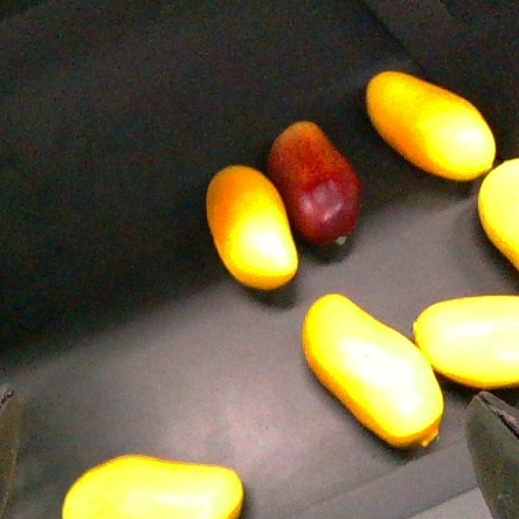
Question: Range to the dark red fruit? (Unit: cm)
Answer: Around 43.1 centimeters.

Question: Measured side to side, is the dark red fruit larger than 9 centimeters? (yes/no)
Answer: No.

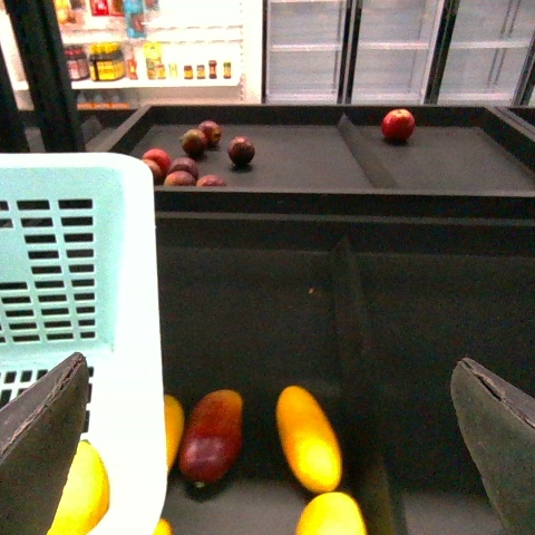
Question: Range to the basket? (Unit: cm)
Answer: Around 32.9 centimeters.

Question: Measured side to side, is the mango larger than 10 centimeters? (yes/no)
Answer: No.

